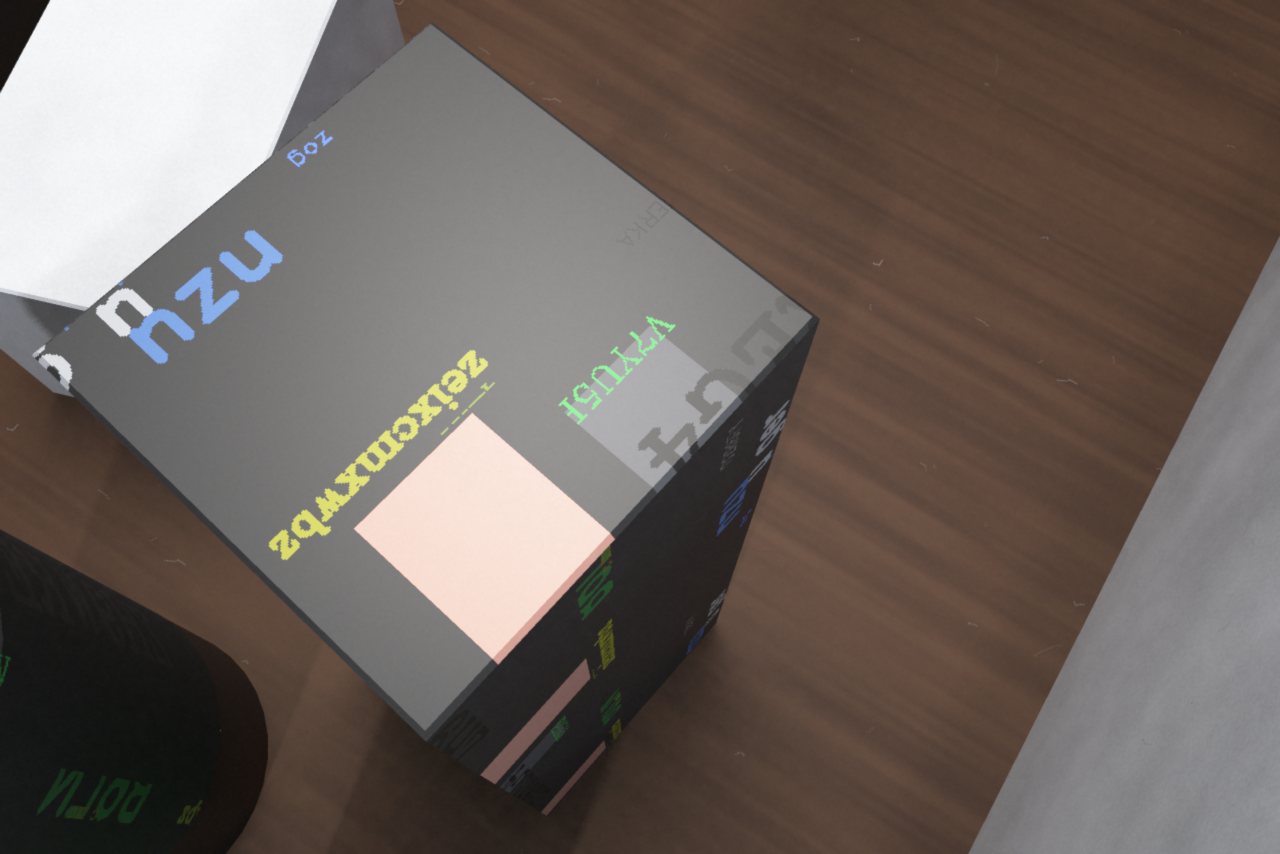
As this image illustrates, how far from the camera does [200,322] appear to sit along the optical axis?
14.7 centimetres

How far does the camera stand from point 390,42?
363 millimetres

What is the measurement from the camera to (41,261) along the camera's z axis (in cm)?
28.5

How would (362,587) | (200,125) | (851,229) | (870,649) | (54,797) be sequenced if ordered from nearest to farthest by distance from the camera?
(362,587), (54,797), (200,125), (870,649), (851,229)

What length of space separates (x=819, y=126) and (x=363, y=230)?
276 millimetres

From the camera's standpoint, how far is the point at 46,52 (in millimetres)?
308

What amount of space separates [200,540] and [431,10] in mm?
208

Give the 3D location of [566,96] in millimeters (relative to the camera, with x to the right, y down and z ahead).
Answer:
(-26, -117, 401)

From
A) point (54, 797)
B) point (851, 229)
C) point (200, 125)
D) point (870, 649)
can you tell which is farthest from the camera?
point (851, 229)

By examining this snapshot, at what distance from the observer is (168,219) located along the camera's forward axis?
11.40 inches

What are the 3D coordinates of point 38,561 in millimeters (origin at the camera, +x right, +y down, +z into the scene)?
(-115, 26, 218)

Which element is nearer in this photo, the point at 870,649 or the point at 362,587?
the point at 362,587

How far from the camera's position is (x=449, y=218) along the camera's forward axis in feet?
0.502

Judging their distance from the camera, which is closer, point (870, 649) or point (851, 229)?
point (870, 649)

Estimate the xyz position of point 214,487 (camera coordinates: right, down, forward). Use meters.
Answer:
(-0.052, 0.007, 0.139)

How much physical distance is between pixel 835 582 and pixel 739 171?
146 mm

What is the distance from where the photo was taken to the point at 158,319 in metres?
0.147

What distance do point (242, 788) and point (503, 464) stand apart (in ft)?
0.672

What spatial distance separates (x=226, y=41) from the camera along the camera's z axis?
31.0 cm

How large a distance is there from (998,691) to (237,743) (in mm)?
210

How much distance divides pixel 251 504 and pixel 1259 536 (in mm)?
204

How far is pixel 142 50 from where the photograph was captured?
30.9 centimetres

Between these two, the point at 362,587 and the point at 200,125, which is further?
the point at 200,125
